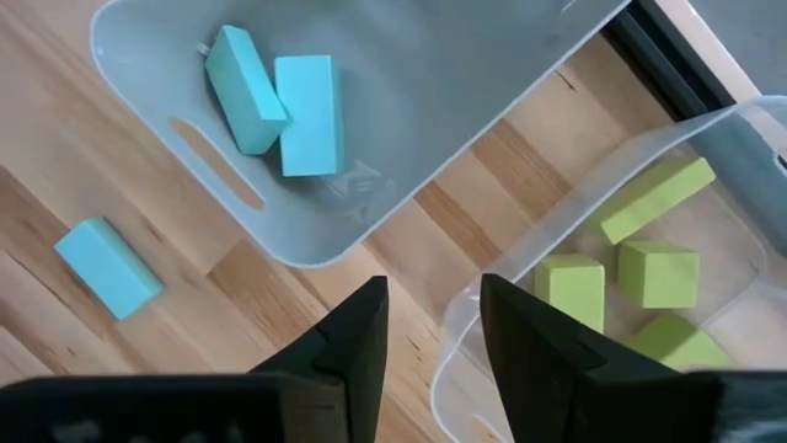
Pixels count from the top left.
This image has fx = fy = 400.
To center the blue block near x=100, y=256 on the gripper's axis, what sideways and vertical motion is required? 7.8 inches to the left and 2.0 inches down
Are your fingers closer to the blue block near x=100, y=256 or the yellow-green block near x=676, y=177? the yellow-green block
